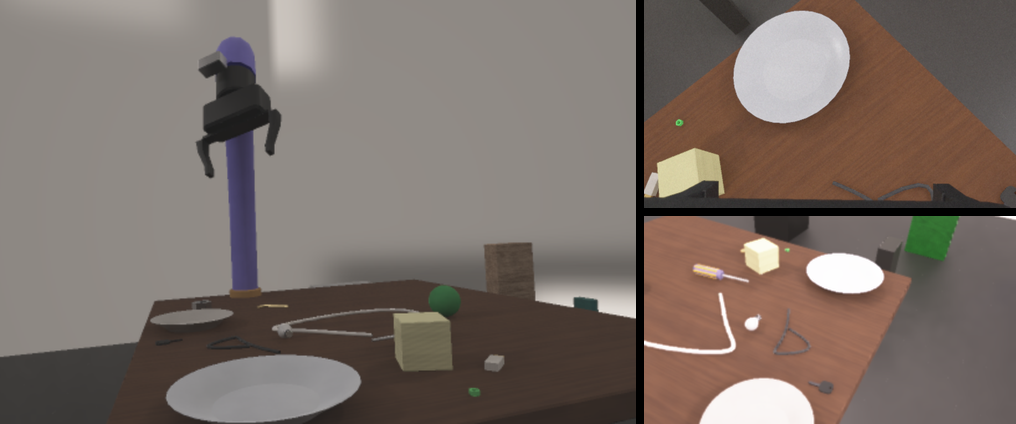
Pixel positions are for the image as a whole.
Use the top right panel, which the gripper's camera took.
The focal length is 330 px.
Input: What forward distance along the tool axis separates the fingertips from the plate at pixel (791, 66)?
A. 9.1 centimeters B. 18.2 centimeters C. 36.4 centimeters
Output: C
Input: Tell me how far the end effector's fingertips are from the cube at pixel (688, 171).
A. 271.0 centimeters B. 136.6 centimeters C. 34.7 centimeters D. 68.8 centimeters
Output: C
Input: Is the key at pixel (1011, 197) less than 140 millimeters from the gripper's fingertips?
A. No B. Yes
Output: A
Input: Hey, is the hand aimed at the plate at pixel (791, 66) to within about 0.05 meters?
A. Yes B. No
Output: B
